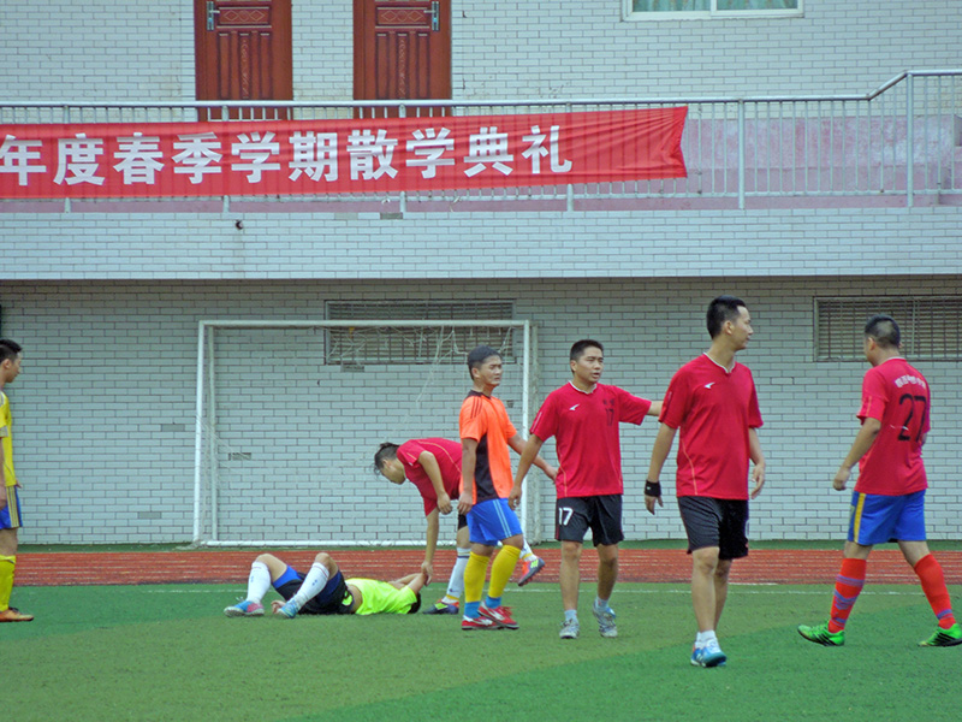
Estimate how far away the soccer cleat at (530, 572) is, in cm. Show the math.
Edges: (542, 559), (517, 585)
True size: about 23.1 cm
Size in the image = sqrt((542 - 517)^2 + (585 - 559)^2) = 36 px
Focal length: about 9610 px
Distance from the camera = focal length * true size / size in the image = 9610 * 23.1 / 36 = 6166.4 cm
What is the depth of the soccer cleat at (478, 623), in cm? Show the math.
Edges: (460, 627), (499, 625)
True size: about 22.7 cm
Size in the image = sqrt((499 - 460)^2 + (627 - 625)^2) = 39 px
Distance from the camera = focal length * true size / size in the image = 9610 * 22.7 / 39 = 5593.5 cm
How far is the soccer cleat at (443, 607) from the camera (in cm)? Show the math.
Edges: (423, 610), (459, 611)
True size: about 22.8 cm
Size in the image = sqrt((459 - 423)^2 + (611 - 610)^2) = 36 px
Distance from the camera = focal length * true size / size in the image = 9610 * 22.8 / 36 = 6086.3 cm
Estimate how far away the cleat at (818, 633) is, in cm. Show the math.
Edges: (798, 626), (844, 640)
True size: about 25.1 cm
Size in the image = sqrt((844 - 798)^2 + (640 - 626)^2) = 48 px
Distance from the camera = focal length * true size / size in the image = 9610 * 25.1 / 48 = 5025.2 cm
